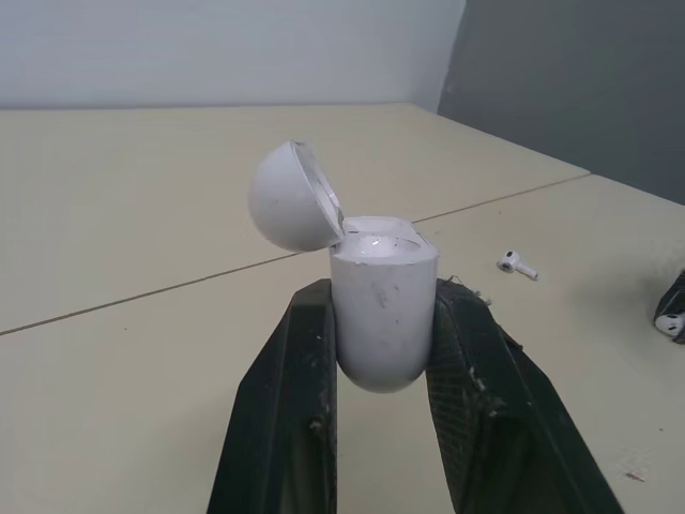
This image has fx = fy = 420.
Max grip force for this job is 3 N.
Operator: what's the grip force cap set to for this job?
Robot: The grip force is capped at 3 N.
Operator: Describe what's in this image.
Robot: A dark two-fingered gripper works above a pale tabletop with small white electronics accessories on it, with a light wall and a grey panel behind.
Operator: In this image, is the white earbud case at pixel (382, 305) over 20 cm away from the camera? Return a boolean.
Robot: False
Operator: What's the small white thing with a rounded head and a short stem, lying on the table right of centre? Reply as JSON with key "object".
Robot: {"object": "wireless earbud"}
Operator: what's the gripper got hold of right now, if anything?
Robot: an open white earbud case
